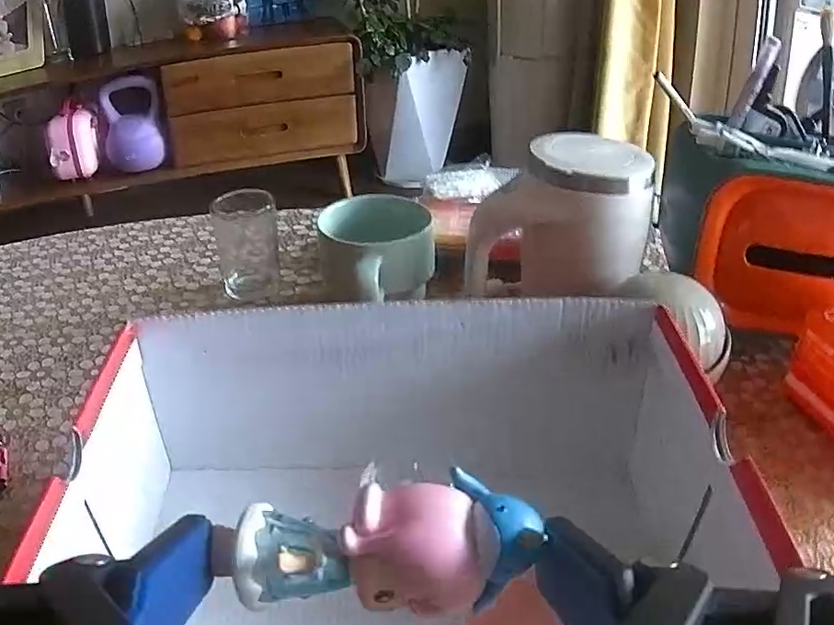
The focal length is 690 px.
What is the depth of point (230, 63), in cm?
156.4
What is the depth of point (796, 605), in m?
0.074
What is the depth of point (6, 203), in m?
1.679
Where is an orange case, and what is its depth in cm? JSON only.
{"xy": [796, 255], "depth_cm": 40.7}
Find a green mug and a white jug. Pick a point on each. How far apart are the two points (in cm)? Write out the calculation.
Green mug: at (379, 246), depth: about 44.7 cm
White jug: at (568, 220), depth: about 41.2 cm
Offset in the image plane: about 11.9 cm
Depth offset = 44.7 - 41.2 = 3.5 cm
Distance = sqrt(offset in the image plane^2 + depth offset^2) = sqrt(11.9^2 + 3.5^2) = 12.4 cm
